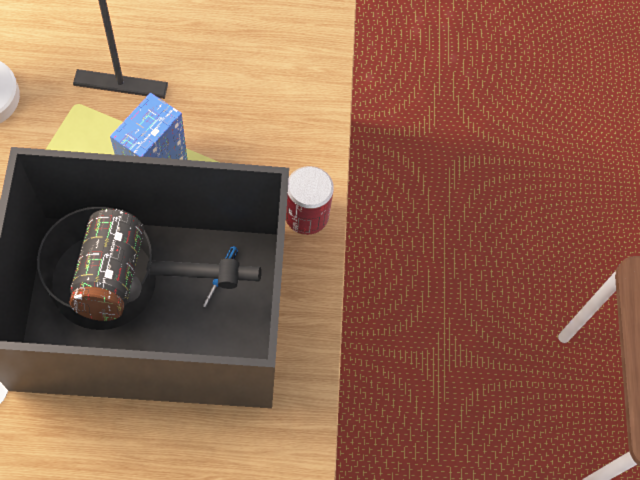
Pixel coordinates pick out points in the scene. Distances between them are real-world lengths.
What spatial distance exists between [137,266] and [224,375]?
31.2 cm

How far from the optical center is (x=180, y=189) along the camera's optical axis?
1.492m

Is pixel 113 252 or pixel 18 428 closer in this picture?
pixel 113 252

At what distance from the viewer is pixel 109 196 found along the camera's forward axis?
5.009ft

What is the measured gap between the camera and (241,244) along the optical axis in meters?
1.615

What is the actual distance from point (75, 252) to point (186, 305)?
20.0cm

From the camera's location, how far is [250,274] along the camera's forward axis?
57.62 inches

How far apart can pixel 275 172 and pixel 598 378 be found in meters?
1.316

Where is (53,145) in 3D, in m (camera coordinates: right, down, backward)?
(-0.450, -0.160, -1.670)

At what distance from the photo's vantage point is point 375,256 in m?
2.514

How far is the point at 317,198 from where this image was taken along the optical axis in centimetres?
153.9

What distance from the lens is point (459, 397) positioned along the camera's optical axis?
2.379 meters

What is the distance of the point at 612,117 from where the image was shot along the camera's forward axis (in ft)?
8.948

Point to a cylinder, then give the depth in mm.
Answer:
(228,273), 1453 mm

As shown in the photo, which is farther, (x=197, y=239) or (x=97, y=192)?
(x=197, y=239)

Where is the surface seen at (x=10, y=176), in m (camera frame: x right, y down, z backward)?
(-0.438, -0.090, -1.399)

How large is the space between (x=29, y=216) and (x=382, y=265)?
1.169 m

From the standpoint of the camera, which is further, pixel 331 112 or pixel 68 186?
pixel 331 112
